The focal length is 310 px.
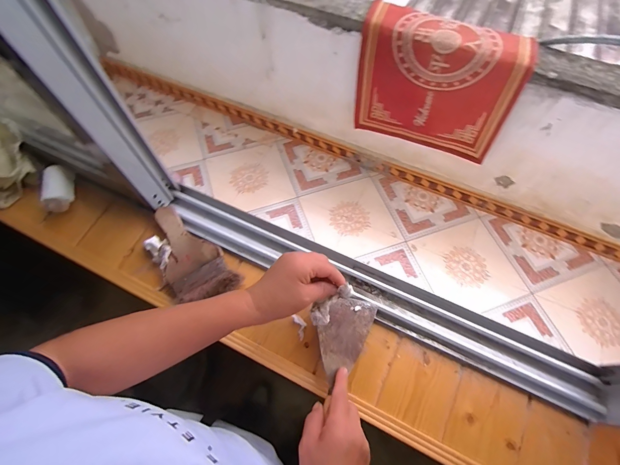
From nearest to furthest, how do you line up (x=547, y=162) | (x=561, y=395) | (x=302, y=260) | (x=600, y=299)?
(x=302, y=260)
(x=561, y=395)
(x=547, y=162)
(x=600, y=299)

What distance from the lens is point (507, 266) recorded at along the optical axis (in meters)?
1.431

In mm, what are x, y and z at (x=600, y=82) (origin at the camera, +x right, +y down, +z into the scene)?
(886, -460, 948)

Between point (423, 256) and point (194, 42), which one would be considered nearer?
point (423, 256)

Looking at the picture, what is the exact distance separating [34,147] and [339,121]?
1.214 m

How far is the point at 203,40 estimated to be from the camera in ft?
5.319

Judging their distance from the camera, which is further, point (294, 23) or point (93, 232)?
point (294, 23)

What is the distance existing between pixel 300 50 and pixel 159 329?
1.354 metres

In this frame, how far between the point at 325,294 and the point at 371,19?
3.597 feet

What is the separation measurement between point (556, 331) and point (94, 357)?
5.377ft

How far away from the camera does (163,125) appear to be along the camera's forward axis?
6.075 ft

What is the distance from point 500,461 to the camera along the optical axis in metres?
0.395

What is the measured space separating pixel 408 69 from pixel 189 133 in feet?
4.192

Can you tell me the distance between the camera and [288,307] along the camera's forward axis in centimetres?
36.9

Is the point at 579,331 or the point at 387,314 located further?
the point at 579,331

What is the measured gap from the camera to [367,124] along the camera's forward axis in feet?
4.663

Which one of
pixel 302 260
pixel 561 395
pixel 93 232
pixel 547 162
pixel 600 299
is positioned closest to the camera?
pixel 302 260

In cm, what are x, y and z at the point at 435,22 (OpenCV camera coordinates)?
(44.3, -74.4, 109.8)

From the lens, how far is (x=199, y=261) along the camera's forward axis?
494 millimetres

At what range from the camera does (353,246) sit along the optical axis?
149.5 centimetres

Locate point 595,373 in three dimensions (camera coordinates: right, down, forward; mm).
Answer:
(394, 195, 428)

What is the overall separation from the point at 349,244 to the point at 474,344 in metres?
1.049

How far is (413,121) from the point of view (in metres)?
1.301
